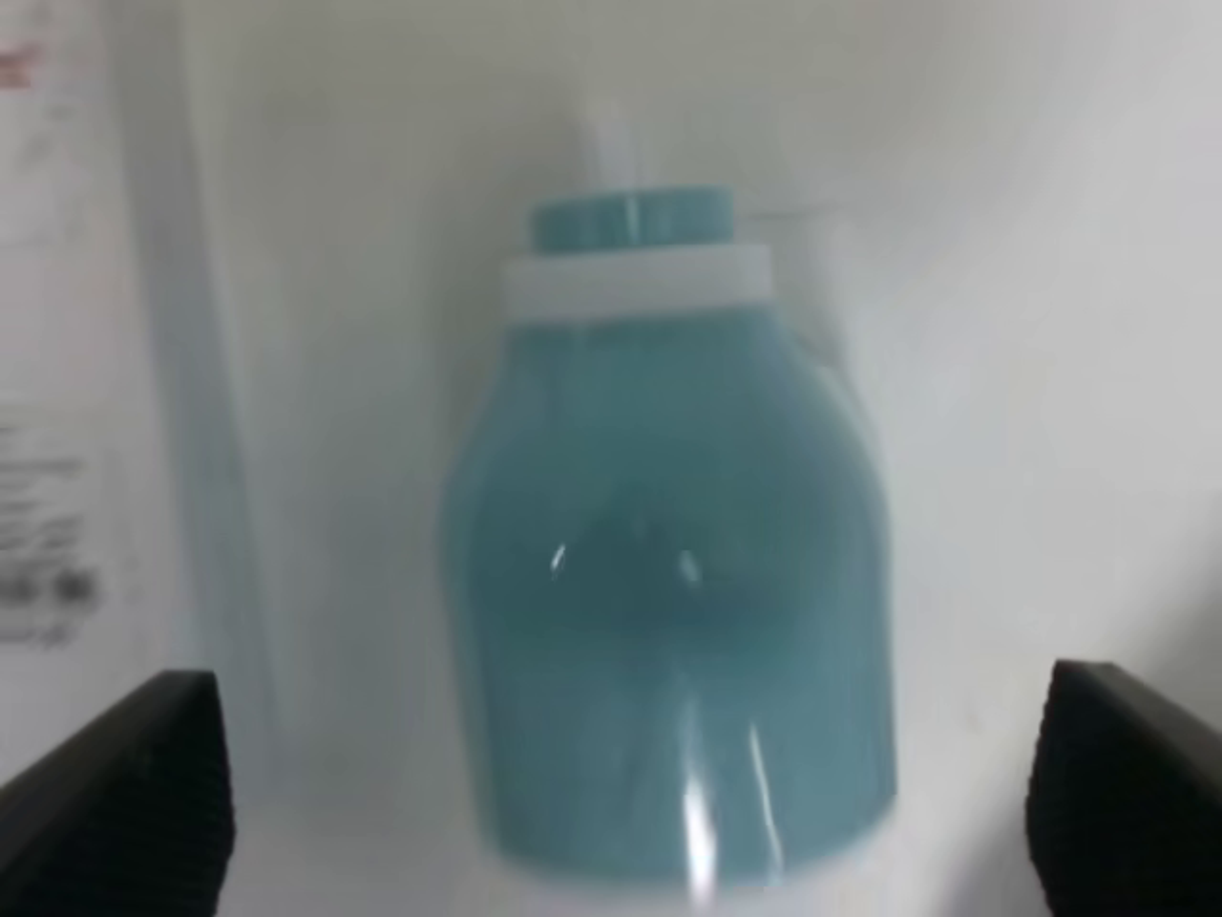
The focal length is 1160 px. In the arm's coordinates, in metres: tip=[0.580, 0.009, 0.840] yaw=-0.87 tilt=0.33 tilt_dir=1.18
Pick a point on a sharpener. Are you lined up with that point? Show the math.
Sharpener: at (669, 572)
Spot straight below the gripper: (687, 577)
Gap right in the picture ~ -0.003 m
Gap up in the picture ~ 0.001 m
Picture right, in the arm's axes = (cos(yaw), sin(yaw)) = (cos(-0.87), sin(-0.87)) = (0.645, -0.764)
Picture up, in the arm's axes = (-sin(yaw), cos(yaw)) = (0.764, 0.645)
Move = gap right * picture right + gap up * picture up = -0.003 * (0.645, -0.764) + 0.001 * (0.764, 0.645) = (-0.001, 0.003) m
Target = tip + move = (0.580, 0.009) + (-0.001, 0.003) = (0.579, 0.012) m
Length of the move = sqrt((-0.001)**2 + 0.003**2) = 0.003 m
Lined up (within 0.02 m)? 0.003 < 0.02, so yes
